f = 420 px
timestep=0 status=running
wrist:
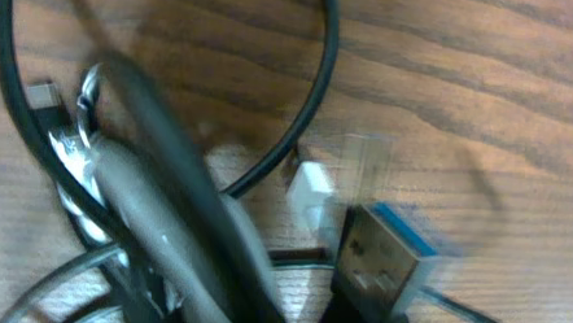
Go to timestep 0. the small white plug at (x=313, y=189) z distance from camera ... 0.152 m
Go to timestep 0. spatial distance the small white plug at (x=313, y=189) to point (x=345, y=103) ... 0.033 m
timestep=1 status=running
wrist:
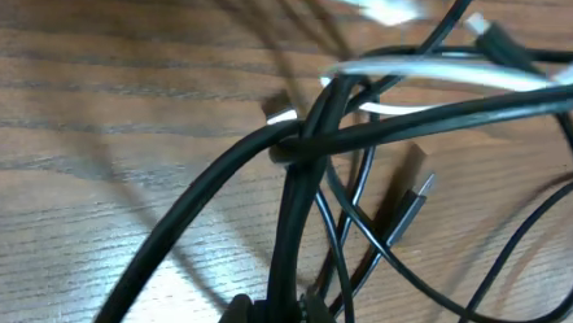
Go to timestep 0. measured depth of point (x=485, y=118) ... 0.159 m
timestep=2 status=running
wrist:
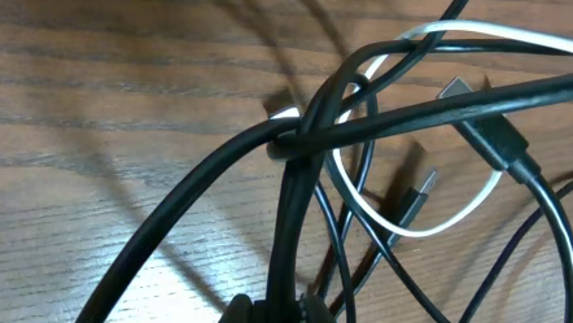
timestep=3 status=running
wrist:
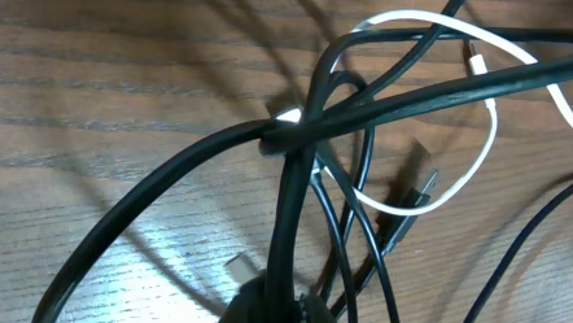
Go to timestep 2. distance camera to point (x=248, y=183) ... 0.178 m
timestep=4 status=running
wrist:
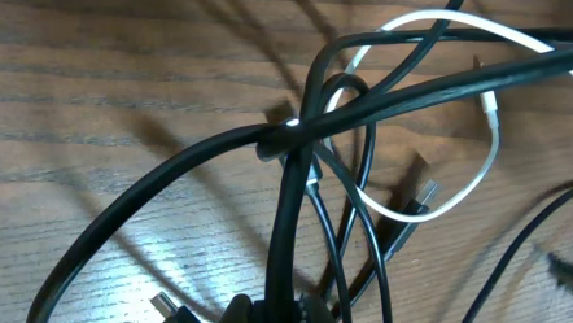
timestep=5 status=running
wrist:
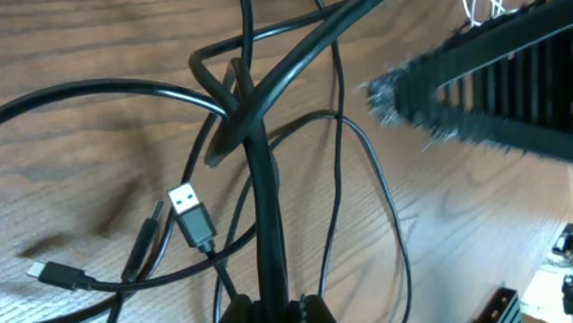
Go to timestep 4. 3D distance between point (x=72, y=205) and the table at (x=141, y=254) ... 0.033 m
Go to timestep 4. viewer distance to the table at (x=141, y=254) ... 0.168 m
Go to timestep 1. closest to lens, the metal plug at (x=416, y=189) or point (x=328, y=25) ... point (x=328, y=25)
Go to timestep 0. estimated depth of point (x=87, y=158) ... 0.128 m
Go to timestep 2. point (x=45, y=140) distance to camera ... 0.147 m
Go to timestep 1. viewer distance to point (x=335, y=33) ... 0.179 m
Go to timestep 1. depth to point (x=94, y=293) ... 0.164 m
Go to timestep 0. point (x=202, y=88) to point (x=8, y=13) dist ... 0.059 m
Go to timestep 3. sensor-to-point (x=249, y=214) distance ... 0.181 m
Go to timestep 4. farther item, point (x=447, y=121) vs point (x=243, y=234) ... point (x=447, y=121)
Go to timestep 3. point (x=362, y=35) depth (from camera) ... 0.180 m
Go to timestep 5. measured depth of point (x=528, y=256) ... 0.695 m
